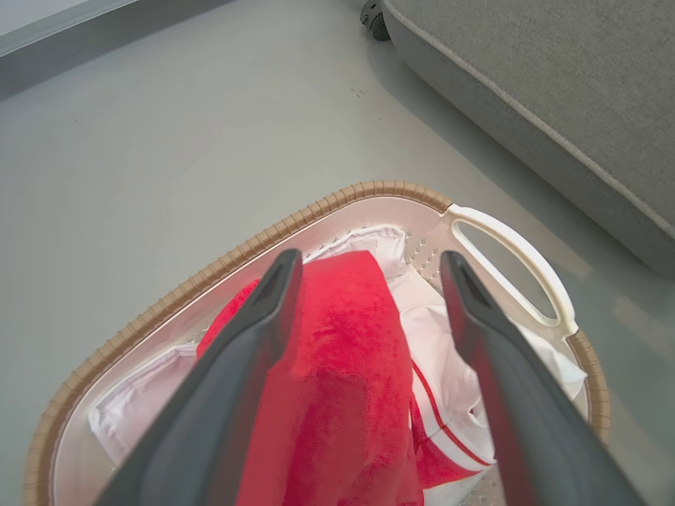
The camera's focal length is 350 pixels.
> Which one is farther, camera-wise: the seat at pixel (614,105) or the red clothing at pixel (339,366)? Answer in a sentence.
Between the seat at pixel (614,105) and the red clothing at pixel (339,366), the greater distance from the camera belongs to the seat.
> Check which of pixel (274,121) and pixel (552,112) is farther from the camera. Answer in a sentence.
When pixel (274,121) and pixel (552,112) are compared by camera distance, the farther is pixel (274,121).
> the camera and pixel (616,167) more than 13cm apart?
yes
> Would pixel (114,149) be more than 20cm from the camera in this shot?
yes
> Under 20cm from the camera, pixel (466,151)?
no
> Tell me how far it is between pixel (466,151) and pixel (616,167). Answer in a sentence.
Pixel (616,167) lies at a distance from pixel (466,151) of about 19.5cm.
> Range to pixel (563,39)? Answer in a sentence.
Seen from the camera, pixel (563,39) lies at a depth of 26.4cm.
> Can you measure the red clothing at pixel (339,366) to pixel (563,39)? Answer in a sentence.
The straight-line distance between the red clothing at pixel (339,366) and pixel (563,39) is 31.9cm.
